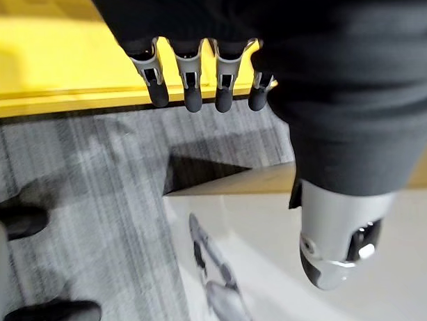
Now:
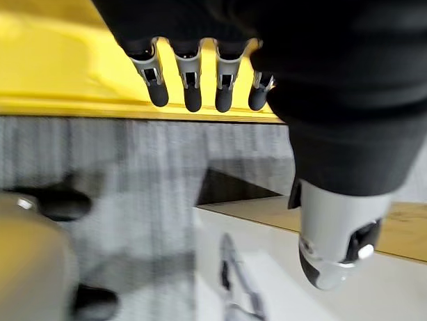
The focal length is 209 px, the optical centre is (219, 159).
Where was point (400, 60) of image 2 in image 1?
on the gripper
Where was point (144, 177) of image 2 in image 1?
[102, 175]
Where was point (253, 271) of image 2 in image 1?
[222, 244]
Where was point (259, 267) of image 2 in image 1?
[226, 238]
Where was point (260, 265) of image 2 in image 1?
[226, 236]
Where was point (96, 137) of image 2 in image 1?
[36, 142]
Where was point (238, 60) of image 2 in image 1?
on the gripper
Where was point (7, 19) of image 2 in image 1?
out of view
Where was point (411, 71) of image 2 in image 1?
on the gripper
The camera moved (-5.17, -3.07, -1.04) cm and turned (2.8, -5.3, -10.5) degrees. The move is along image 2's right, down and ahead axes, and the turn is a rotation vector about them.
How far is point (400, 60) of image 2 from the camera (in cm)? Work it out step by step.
Same point in image 1: it moves with the camera, so can't triangulate
Estimated depth ~ 4.5 cm
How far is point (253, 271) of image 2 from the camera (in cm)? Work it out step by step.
Same point in image 1: (222, 244)
Lens distortion: small
Corrected for the turn = (222, 244) rotated by (-2.8, 5.3, 10.5) degrees = (225, 257)
Shift in x = 225 - 253 = -28 px
Pixels from centre = 225 - 219 = 6 px
Depth = (focal length * move right - pixels from centre * move ahead) / shift = (209 * (-5.17) - 6 * (-1.04)) / (-28) = (-1080.53 - (-6.24)) / (-28) = -1074.29 / (-28) = 38.4 cm
